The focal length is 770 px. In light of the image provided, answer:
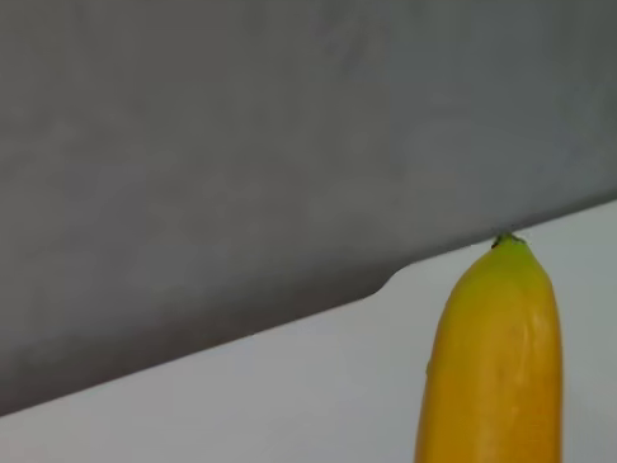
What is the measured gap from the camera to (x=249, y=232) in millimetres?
597

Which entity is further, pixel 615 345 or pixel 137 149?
pixel 615 345

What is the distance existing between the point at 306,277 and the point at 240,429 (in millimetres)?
164

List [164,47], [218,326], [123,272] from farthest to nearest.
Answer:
[218,326]
[123,272]
[164,47]

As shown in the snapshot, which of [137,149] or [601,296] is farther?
[601,296]

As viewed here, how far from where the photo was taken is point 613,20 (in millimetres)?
660

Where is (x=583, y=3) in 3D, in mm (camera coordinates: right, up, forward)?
(223, 186, 634)

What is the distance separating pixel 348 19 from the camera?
54.5cm

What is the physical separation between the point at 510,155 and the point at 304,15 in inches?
9.93

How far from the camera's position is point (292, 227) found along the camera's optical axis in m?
0.61

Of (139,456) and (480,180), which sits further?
(480,180)

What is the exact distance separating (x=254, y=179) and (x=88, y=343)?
0.572 ft

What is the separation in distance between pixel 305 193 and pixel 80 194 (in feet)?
0.57

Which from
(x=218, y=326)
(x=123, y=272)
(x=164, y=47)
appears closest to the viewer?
(x=164, y=47)

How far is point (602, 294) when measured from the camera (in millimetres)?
643

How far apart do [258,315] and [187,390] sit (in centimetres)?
11.0

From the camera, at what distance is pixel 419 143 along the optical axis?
0.63 m

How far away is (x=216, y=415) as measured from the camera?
1.737 feet

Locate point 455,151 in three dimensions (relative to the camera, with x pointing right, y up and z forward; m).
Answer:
(0.123, 0.067, 0.652)

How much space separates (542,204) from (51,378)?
463 mm

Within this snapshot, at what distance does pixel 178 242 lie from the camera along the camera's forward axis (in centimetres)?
57.1

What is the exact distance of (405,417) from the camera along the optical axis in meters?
0.53

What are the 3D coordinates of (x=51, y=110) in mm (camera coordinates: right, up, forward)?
(-160, 75, 483)
